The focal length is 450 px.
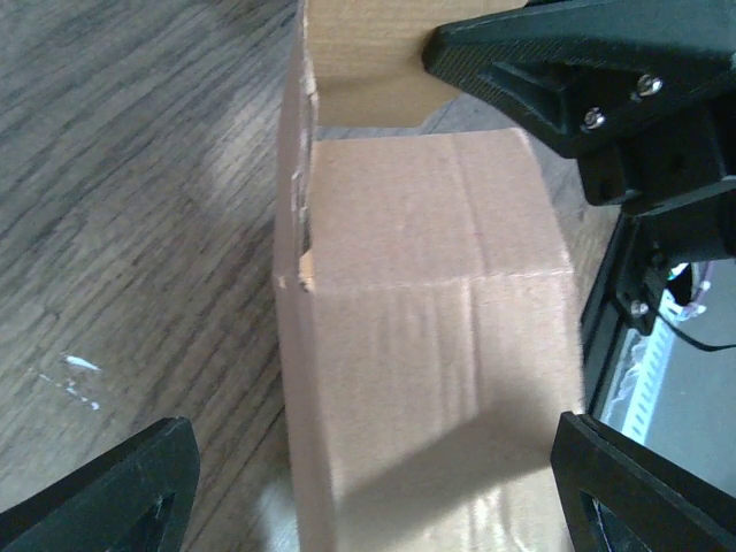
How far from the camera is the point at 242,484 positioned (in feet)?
0.674

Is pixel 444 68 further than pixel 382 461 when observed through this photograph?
Yes

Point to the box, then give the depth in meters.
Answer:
(426, 380), 0.097 meters

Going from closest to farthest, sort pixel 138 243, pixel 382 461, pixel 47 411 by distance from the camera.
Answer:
1. pixel 382 461
2. pixel 47 411
3. pixel 138 243

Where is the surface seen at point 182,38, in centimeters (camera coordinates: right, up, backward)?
(-8.9, 11.3, -20.8)

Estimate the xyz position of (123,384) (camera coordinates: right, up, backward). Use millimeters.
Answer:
(-102, -43, -183)

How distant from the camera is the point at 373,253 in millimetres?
95

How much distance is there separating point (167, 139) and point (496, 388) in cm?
17.9

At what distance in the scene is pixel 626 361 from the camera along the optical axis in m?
0.391

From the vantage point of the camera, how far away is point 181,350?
0.196 m

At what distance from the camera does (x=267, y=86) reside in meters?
0.230

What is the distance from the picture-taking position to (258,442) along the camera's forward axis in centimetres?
21.1

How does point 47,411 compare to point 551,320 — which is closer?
point 551,320

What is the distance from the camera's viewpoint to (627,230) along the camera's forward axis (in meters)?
0.409

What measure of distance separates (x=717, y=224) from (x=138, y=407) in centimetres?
43.6

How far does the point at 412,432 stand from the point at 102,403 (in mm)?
142

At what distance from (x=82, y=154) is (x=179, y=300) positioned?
71 millimetres

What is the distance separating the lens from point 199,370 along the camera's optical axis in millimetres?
199
